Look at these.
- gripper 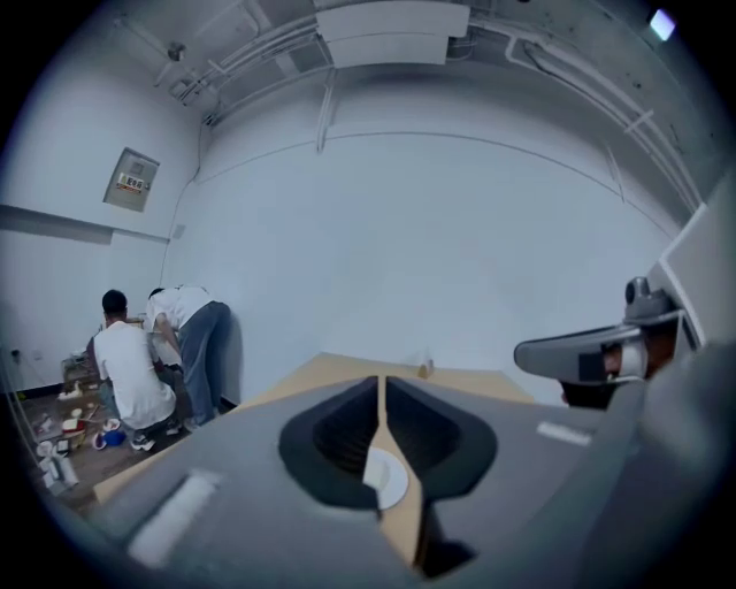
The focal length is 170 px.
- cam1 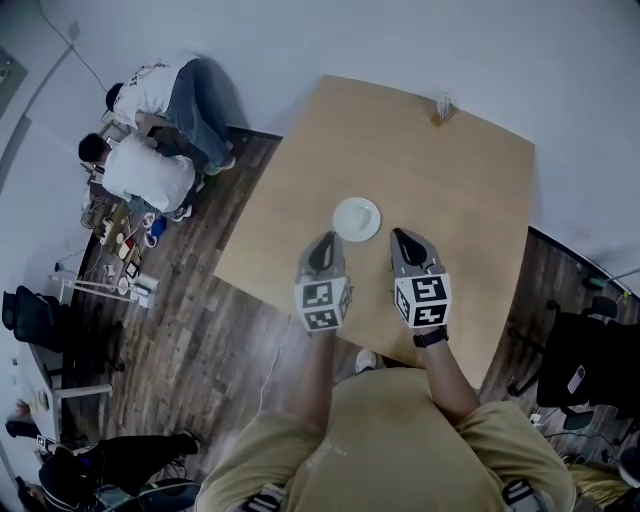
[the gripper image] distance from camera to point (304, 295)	92 centimetres
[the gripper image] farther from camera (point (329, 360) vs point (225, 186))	point (225, 186)
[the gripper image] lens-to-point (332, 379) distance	63 centimetres
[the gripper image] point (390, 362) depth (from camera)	83 centimetres
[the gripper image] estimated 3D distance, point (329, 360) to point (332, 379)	18 centimetres
